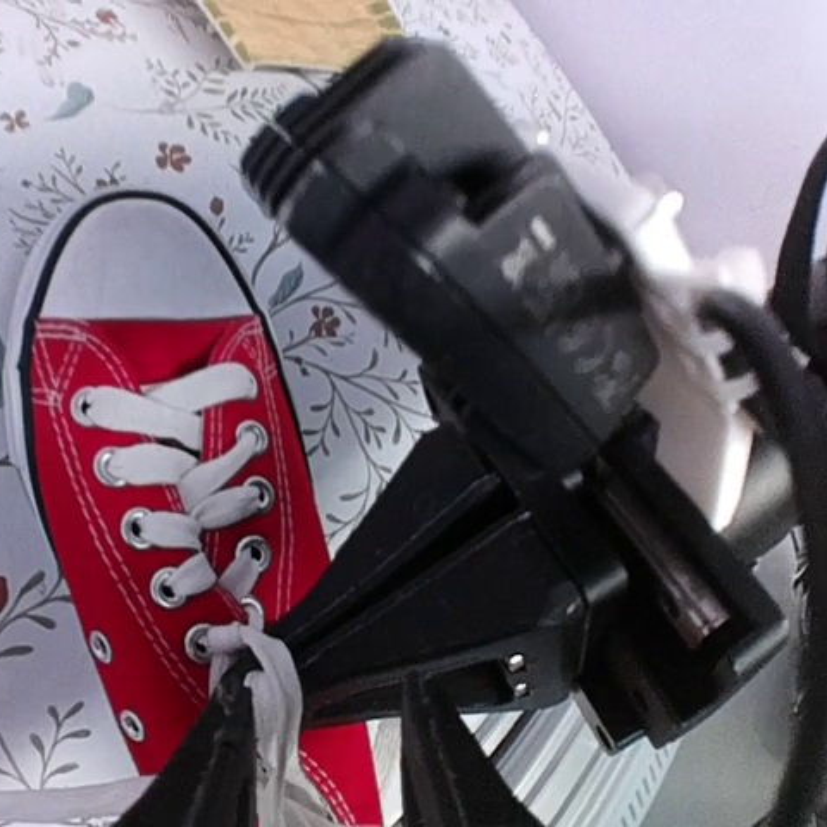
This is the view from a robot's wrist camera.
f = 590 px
The gripper's remaining advance to be level with the red shoe @ column 157, row 455 is 5.8 centimetres.
The lateral and vertical move bringing the gripper in line with the red shoe @ column 157, row 455 is 4.2 centimetres to the left and 1.6 centimetres up.
